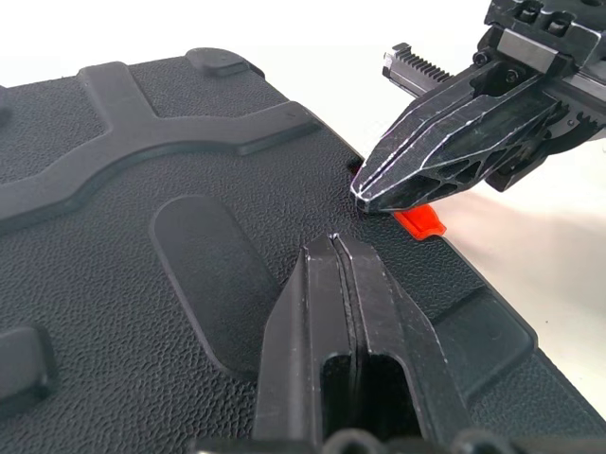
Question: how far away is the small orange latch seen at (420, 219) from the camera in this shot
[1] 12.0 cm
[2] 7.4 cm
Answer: 1

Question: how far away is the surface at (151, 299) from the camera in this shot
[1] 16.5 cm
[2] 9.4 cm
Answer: 2

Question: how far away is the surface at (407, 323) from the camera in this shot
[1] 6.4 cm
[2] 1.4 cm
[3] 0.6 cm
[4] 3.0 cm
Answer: 1

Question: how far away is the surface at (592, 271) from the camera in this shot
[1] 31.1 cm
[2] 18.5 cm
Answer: 2

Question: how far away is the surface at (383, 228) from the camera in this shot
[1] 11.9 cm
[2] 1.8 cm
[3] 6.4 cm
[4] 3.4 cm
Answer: 1

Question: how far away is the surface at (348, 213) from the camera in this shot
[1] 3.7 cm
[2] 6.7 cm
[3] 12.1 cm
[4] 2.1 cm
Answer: 3

